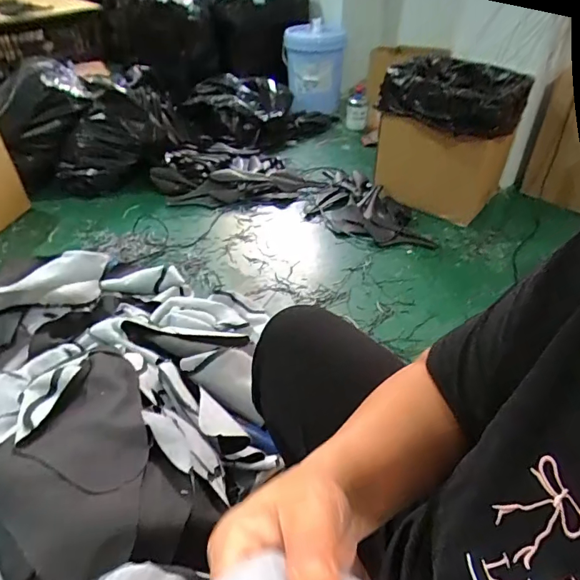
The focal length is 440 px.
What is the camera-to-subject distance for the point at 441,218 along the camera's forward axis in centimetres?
158.9

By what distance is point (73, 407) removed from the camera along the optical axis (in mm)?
660

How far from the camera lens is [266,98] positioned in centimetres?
228.7

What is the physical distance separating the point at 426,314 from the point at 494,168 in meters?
0.69

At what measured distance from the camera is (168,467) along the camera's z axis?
641mm

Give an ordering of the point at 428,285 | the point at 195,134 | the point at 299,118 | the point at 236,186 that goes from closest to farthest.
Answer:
the point at 428,285
the point at 236,186
the point at 195,134
the point at 299,118

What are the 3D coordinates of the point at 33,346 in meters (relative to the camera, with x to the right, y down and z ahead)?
(-0.574, 0.126, 0.995)

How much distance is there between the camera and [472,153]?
148.1 centimetres

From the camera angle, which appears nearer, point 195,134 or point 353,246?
point 353,246

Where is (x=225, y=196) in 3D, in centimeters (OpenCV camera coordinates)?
(-24.3, -35.0, 166.9)

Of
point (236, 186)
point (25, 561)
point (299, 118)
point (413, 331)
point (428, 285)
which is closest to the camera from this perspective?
point (25, 561)

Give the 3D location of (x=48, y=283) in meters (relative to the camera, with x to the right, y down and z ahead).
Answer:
(-0.631, -0.016, 1.163)

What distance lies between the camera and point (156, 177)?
165.4 cm

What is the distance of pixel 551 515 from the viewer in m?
0.22

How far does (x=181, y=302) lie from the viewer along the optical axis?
1113mm

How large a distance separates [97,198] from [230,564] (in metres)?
1.74

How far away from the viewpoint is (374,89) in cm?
218.4

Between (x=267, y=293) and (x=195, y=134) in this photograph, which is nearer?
(x=267, y=293)

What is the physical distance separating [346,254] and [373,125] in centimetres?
108.5

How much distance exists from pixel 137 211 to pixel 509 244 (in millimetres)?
1253

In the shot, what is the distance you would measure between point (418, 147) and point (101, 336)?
1143mm

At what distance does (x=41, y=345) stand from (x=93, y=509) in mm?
569

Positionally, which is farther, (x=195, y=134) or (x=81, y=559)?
(x=195, y=134)
